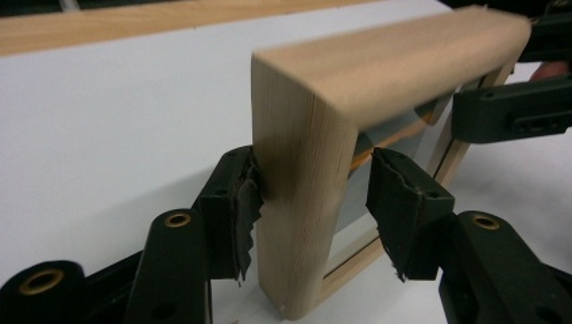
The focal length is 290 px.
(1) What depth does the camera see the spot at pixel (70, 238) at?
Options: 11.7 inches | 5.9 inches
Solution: 5.9 inches
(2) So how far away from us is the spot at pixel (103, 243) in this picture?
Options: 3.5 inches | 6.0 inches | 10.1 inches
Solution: 6.0 inches
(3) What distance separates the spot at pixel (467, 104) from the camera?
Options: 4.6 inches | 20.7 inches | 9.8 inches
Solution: 4.6 inches
